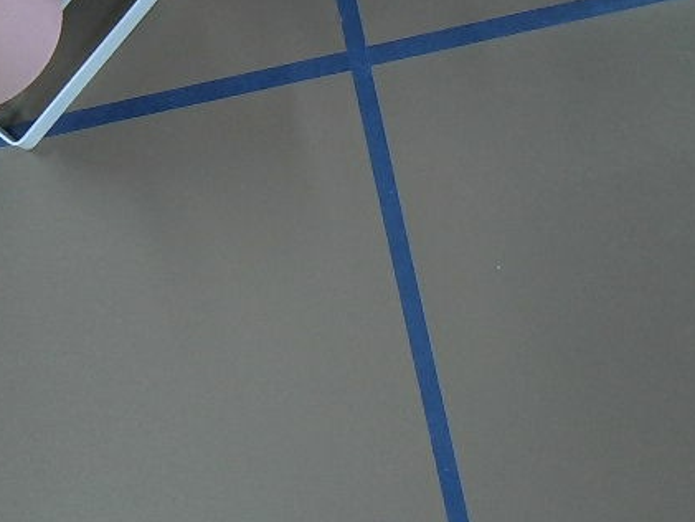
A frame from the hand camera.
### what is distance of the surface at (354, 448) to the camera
376 mm or so.

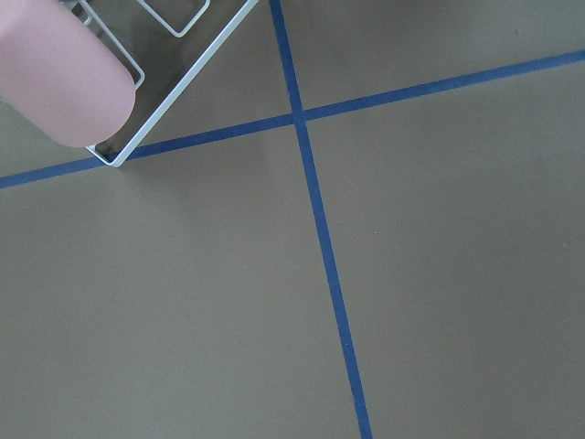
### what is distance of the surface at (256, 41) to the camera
382 mm or so.

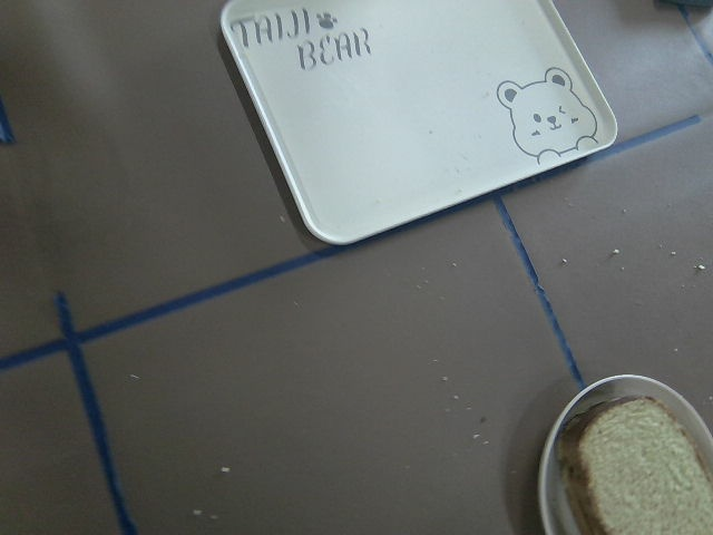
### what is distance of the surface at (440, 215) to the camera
501 mm or so.

